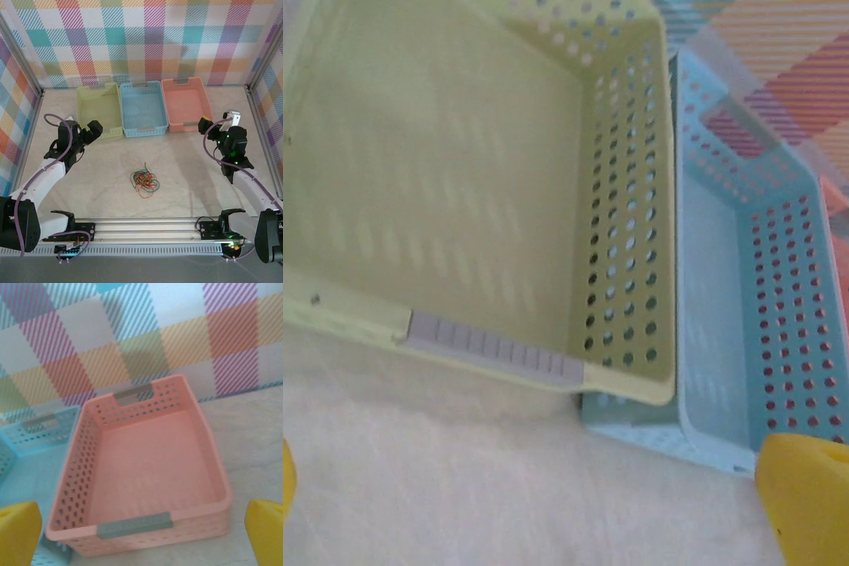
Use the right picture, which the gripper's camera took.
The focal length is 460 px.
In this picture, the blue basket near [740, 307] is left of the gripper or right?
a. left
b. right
b. right
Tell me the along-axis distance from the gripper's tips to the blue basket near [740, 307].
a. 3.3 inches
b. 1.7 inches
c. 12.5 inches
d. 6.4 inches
c. 12.5 inches
